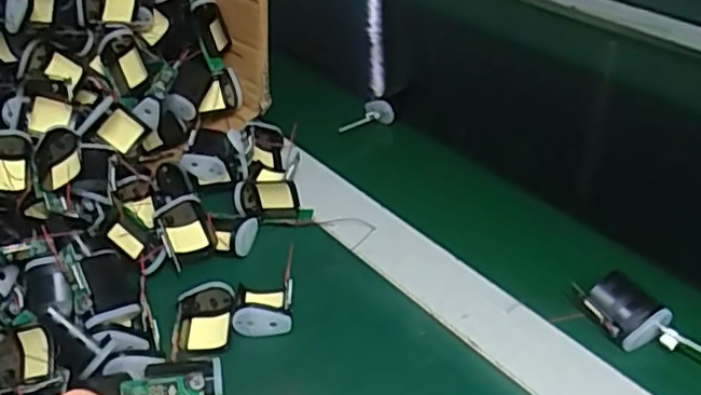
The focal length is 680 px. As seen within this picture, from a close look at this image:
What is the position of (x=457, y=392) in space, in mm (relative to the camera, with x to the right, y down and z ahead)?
(61, 110, 384)

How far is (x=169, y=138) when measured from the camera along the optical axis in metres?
0.569

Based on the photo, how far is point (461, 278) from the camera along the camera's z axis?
0.449 meters

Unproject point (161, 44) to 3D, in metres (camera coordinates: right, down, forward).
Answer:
(-0.154, -0.124, 0.553)

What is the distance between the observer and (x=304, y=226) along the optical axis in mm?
500

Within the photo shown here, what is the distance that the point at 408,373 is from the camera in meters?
0.392

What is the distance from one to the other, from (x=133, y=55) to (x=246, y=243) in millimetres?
171

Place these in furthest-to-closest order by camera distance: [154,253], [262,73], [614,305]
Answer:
[262,73], [154,253], [614,305]

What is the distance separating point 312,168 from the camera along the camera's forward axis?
1.805 feet

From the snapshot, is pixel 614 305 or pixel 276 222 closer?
pixel 614 305

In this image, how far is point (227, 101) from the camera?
1.915 feet

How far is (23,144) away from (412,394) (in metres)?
0.307

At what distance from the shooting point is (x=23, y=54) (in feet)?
1.646

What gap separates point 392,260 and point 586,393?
0.146 metres

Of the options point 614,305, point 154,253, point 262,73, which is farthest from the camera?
point 262,73

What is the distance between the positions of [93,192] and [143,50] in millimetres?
134

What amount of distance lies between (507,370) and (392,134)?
28.9 centimetres

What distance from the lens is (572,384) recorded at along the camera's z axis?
378 millimetres

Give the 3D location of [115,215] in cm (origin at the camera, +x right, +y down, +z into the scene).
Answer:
(-16.2, 1.2, 46.9)

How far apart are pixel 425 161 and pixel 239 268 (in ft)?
0.670

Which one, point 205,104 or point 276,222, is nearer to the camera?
point 276,222

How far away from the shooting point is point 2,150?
0.460 m

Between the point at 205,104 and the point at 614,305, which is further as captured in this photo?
the point at 205,104
